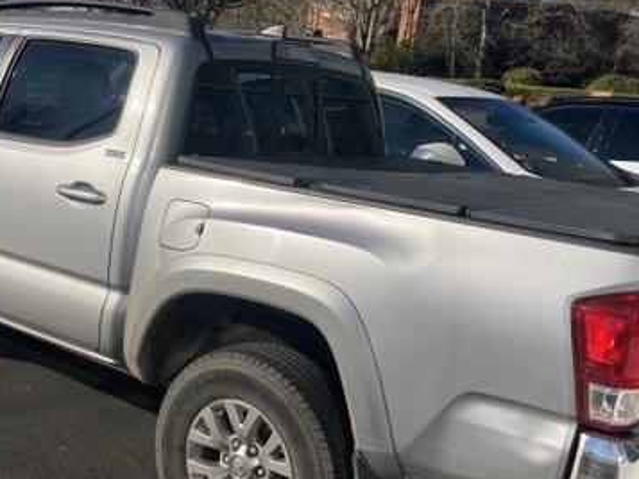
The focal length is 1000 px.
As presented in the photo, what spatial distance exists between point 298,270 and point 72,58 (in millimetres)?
1691

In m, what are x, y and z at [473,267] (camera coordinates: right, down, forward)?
(0.44, 0.08, 2.91)

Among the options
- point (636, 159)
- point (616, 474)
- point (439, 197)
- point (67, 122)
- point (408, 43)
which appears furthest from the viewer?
point (408, 43)

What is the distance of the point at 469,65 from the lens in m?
47.4

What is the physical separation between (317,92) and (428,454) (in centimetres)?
222

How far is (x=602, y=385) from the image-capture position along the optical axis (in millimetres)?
2774

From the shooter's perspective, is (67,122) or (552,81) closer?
(67,122)

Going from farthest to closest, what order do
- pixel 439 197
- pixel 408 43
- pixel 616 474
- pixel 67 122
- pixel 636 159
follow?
pixel 408 43 → pixel 636 159 → pixel 67 122 → pixel 439 197 → pixel 616 474

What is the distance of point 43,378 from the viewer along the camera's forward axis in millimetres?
5224

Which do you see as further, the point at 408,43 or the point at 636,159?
the point at 408,43

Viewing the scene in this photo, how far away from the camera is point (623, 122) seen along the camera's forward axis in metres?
8.93

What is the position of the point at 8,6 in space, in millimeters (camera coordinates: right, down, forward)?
(-1499, -1126, 4724)

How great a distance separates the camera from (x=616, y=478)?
2.77 meters

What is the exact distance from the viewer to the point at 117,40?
13.4ft

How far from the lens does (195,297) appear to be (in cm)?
357

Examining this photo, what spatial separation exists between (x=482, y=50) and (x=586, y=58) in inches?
451

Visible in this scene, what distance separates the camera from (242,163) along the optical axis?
3.69m

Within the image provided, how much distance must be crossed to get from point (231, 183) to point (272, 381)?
711 mm

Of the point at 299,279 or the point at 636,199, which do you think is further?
the point at 636,199

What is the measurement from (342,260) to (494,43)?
4612cm

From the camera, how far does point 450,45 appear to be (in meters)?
46.4

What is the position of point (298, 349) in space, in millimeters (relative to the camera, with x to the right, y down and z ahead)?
(-76, 382, 3478)

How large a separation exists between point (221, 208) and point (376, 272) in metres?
0.70
